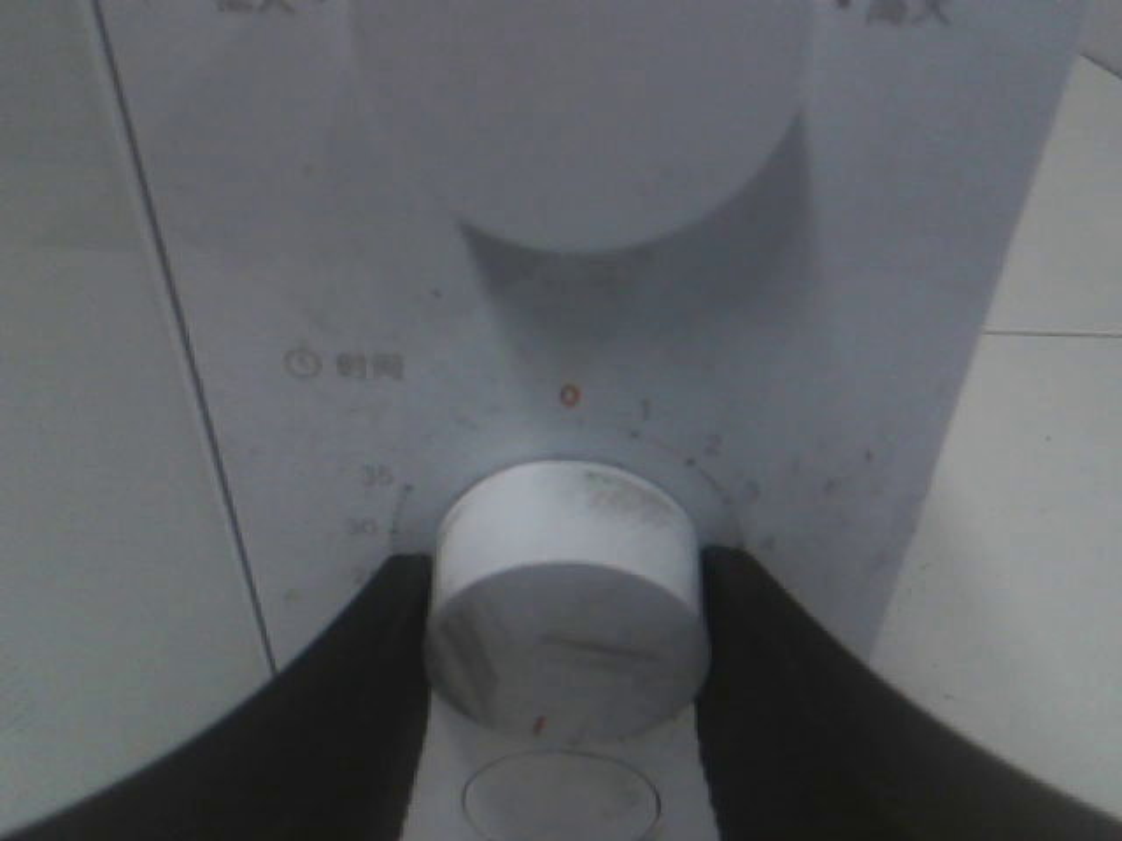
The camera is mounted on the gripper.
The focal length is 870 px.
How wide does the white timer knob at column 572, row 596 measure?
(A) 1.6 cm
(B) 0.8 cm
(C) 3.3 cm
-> C
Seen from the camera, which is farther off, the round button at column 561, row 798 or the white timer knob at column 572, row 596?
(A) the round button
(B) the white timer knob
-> A
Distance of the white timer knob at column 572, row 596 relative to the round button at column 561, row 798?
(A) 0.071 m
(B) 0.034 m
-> A
